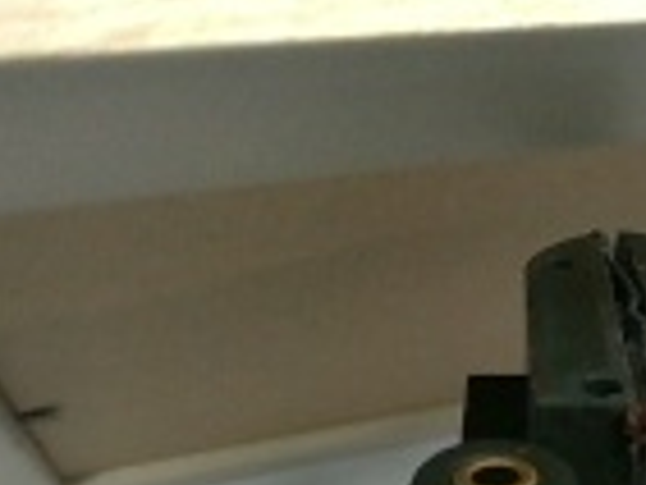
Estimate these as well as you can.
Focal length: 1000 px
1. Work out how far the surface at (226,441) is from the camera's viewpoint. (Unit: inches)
8.8 in
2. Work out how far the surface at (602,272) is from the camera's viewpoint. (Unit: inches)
3.9 in
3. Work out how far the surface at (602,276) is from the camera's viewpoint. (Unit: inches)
3.8 in
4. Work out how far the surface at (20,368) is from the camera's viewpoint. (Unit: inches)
5.8 in
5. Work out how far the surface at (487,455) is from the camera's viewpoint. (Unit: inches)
2.9 in
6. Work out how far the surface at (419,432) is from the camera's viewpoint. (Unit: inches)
9.9 in
